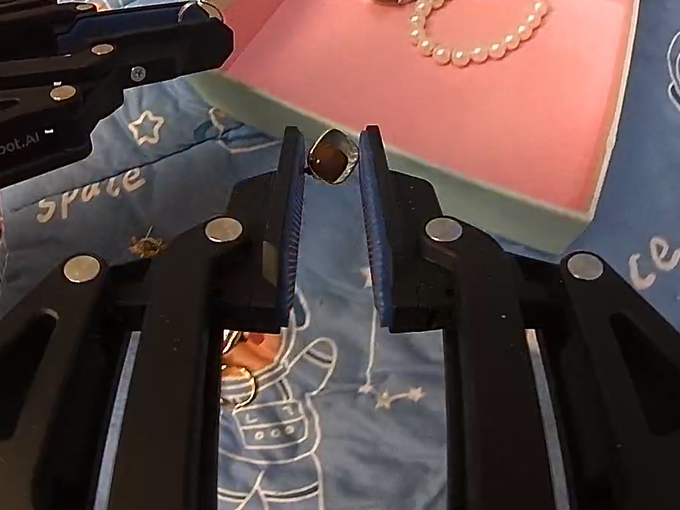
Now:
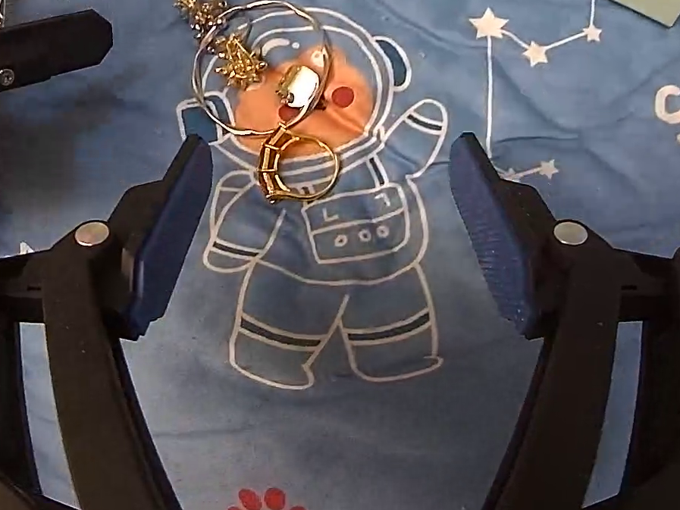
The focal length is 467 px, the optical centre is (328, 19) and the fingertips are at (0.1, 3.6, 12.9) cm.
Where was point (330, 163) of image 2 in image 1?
[249, 383]
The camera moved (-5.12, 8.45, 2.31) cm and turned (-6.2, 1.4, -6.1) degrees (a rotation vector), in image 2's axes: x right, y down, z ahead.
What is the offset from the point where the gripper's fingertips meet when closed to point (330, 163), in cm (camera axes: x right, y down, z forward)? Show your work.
Match in image 1: (249, 383)
Lens distortion: too large to triangulate
Estimated depth ~ 13.8 cm
Right of the camera ~ 0.1 cm
Down from the camera ~ 4.4 cm
Offset = (right, down, depth) - fingertips = (0.1, 4.4, 13.8) - (0.1, 3.6, 12.9) = (0.0, 0.8, 0.9) cm
Would closing now pinch that exact spot? maybe
